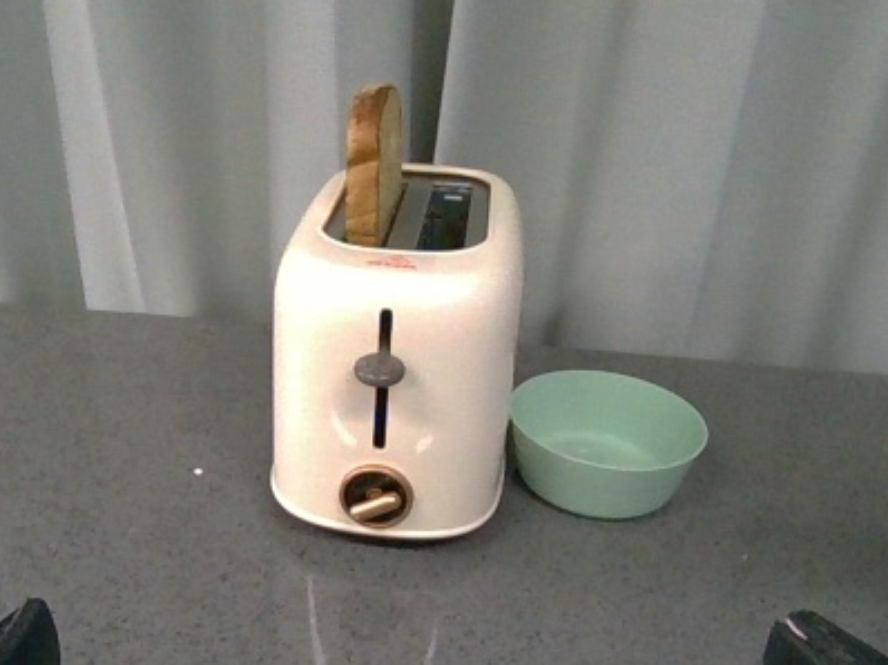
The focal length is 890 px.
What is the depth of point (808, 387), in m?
0.690
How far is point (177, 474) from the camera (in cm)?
57.0
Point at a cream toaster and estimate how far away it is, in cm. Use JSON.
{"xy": [393, 338], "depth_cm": 42.7}
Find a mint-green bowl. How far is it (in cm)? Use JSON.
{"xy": [605, 442], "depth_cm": 59.7}
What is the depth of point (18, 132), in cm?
72.9
